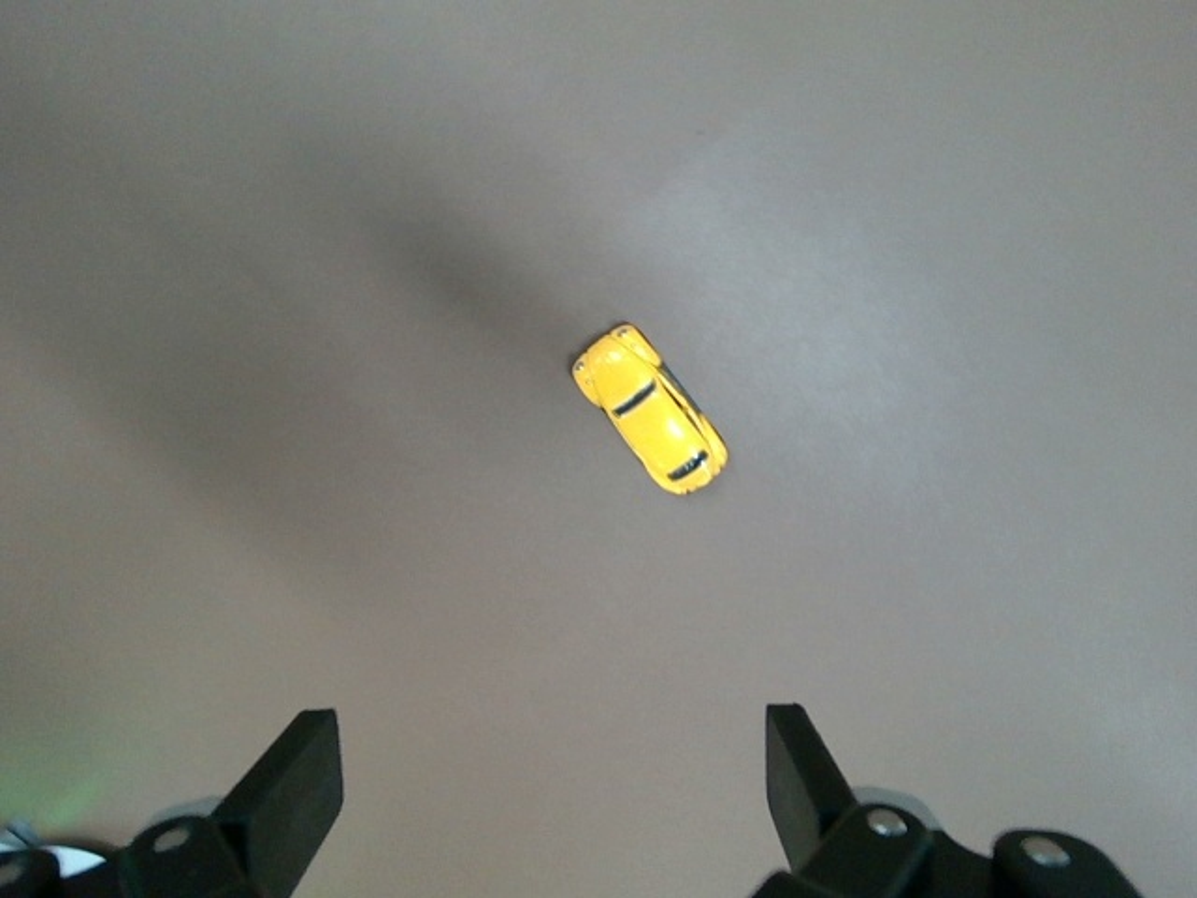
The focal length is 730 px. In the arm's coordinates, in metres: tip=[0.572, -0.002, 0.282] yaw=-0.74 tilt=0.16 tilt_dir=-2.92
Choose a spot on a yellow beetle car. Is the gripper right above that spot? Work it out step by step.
Yellow beetle car: pixel (621, 373)
Where the gripper would land: (621, 439)
Gap right in the image ≈ 0.002 m
Gap up in the image ≈ 0.045 m
Image right, in the arm's axes = (cos(yaw), sin(yaw)) = (cos(-0.74), sin(-0.74)) = (0.738, -0.674)
Image up, in the arm's axes = (-sin(yaw), cos(yaw)) = (0.674, 0.738)
Move = gap right · image right + gap up · image up = 0.002 · (0.738, -0.674) + 0.045 · (0.674, 0.738) = (0.032, 0.032) m
Target = tip + move = (0.572, -0.002) + (0.032, 0.032) = (0.604, 0.030) m
Distance to move = √(0.032² + 0.032²) = 0.045 m
Lined up (within 0.02 m)? 0.045 ≥ 0.02, so no
